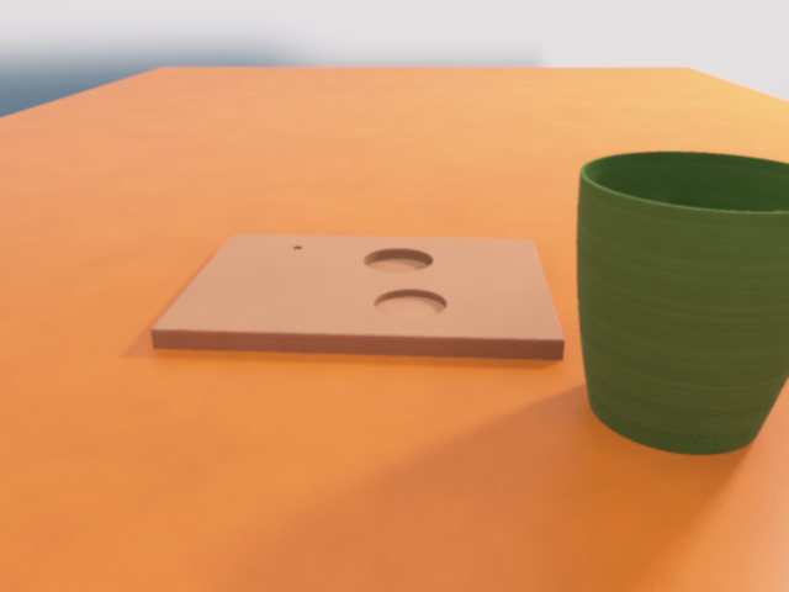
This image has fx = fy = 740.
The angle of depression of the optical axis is 23 degrees.
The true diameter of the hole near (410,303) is 37 mm.
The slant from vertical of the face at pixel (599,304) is 7 degrees.
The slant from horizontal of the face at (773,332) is 83 degrees.
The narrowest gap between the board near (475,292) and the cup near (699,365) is 19 mm.
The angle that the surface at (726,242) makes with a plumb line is 1 degree.
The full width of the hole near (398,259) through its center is 41 mm.
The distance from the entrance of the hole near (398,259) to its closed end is 7 mm.
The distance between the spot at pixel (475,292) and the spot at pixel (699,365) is 151 mm.
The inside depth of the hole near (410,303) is 4 mm.
